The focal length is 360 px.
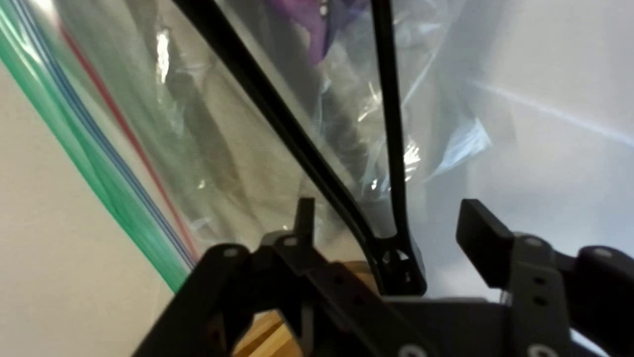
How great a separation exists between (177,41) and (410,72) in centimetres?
9.3

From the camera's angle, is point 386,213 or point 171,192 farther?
point 386,213

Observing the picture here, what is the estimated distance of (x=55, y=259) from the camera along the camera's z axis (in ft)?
0.513

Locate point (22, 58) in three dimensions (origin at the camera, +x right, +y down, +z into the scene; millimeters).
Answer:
(-98, -40, 120)

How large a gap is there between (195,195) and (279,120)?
0.052 m

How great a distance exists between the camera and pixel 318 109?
0.502ft

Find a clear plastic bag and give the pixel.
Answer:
(213, 163)

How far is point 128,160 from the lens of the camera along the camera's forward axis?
144 millimetres

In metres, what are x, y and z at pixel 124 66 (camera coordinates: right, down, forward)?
(-0.069, -0.040, 0.129)

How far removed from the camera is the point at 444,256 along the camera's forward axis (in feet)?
0.722

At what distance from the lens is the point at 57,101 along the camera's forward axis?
128 mm

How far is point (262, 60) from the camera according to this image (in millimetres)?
138

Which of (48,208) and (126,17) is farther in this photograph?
(48,208)

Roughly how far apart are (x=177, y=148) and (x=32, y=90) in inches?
1.97

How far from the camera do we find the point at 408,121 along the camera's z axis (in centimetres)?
16.8

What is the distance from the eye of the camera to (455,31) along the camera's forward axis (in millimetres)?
153

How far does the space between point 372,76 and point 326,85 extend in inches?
0.77

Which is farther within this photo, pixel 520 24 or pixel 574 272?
pixel 520 24
